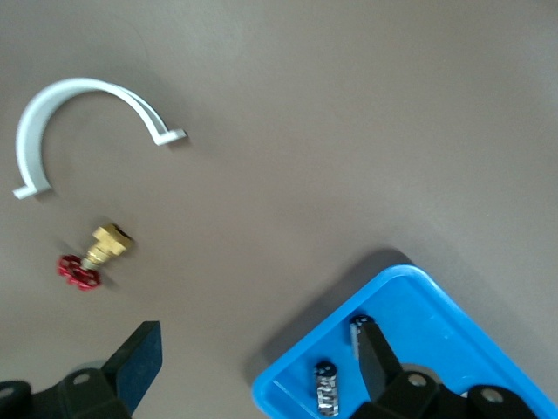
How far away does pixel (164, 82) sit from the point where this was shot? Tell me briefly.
The range from the camera to pixel (164, 82) is 14.1 in.
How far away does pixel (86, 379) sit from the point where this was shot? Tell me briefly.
The range from the camera to pixel (86, 379) is 4.1 in.
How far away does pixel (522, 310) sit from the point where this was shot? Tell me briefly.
The range from the camera to pixel (522, 310) is 16.1 in.
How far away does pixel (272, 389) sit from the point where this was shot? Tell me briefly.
The range from the camera to pixel (272, 389) is 16.9 in.
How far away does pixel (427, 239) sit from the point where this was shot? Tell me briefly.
The range from the camera to pixel (427, 239) is 15.4 in.
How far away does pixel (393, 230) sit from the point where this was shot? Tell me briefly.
The range from the camera to pixel (393, 230) is 15.4 in.
